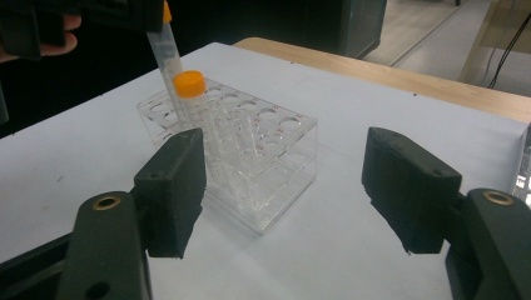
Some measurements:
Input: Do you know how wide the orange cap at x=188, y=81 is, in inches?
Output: roughly 0.8 inches
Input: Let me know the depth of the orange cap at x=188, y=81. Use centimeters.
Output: roughly 18.2 centimeters
